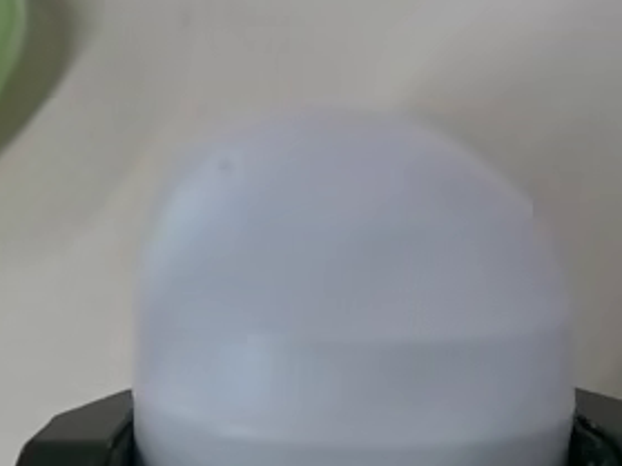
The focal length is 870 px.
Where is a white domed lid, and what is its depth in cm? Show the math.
Location: (346, 351)
Endpoints: (134, 415), (571, 415)
Size in pixels = 571 - 134 = 437 px
True size ≈ 4.0 cm
Distance from the camera = focal length × true size / size in pixels = 870 × 4.0 / 437 = 8.0 cm
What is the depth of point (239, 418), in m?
0.073
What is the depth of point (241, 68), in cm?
11.7
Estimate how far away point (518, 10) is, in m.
0.106
